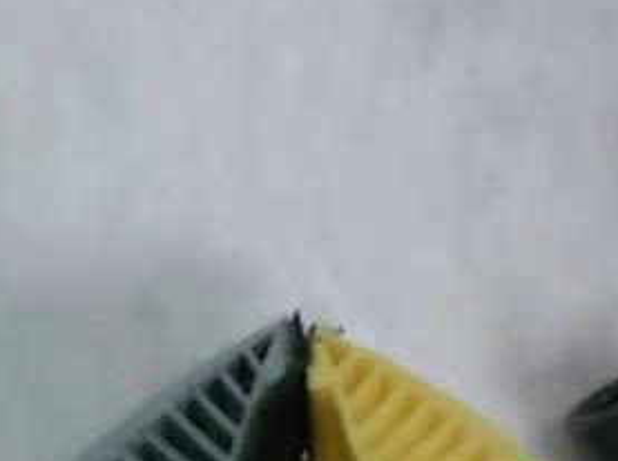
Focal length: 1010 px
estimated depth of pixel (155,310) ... 14.5 cm
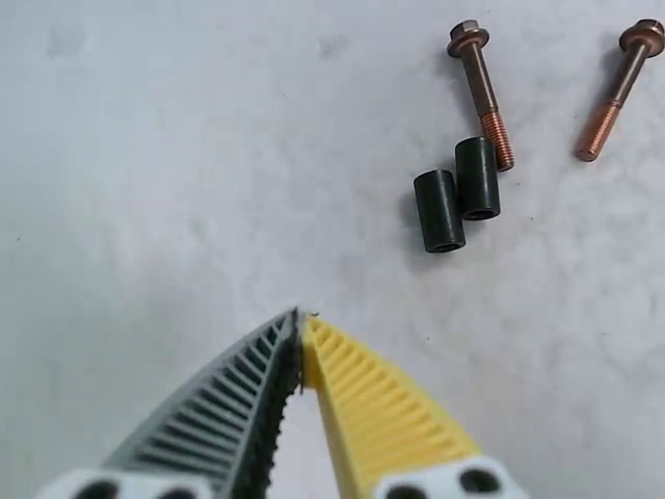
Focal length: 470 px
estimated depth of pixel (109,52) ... 24.8 cm
